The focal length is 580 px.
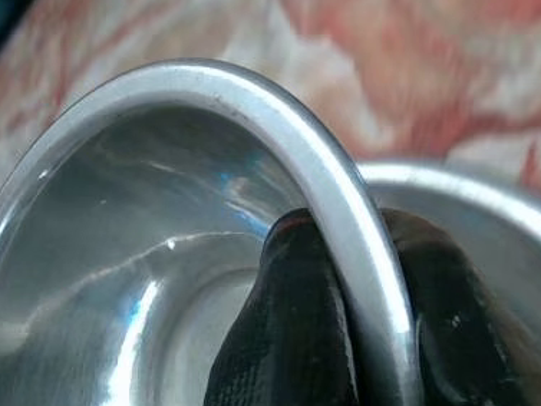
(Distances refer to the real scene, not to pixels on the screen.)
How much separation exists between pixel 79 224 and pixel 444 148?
0.426 feet

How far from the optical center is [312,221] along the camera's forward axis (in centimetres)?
8.1

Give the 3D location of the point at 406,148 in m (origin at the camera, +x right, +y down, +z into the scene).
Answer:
(0.053, -0.021, 0.218)

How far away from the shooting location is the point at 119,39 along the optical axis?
19.37 inches

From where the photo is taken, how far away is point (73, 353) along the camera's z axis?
15.1 centimetres

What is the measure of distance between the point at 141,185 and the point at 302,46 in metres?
0.18

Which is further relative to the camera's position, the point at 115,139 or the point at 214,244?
the point at 214,244

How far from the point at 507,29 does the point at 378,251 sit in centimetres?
17.6

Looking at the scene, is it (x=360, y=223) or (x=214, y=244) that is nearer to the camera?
(x=360, y=223)

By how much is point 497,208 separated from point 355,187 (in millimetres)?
105

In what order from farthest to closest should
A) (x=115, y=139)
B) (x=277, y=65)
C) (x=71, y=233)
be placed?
(x=277, y=65), (x=71, y=233), (x=115, y=139)

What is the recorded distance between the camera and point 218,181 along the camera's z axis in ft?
0.42

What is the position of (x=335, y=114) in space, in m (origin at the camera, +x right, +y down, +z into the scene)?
(0.029, -0.039, 0.254)

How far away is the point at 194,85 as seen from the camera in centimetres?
9.6

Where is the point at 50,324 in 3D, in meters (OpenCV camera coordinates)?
(-0.056, 0.031, 0.149)

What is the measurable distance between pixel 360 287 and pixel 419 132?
0.16m

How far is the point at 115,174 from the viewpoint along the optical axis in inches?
5.21

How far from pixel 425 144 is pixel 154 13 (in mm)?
323

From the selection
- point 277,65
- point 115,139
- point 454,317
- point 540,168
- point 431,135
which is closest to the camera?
point 454,317

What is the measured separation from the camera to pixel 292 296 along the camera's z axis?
6.6 cm

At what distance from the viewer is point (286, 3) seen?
0.33m

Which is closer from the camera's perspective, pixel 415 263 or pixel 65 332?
pixel 415 263

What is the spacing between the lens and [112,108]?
11.1 centimetres
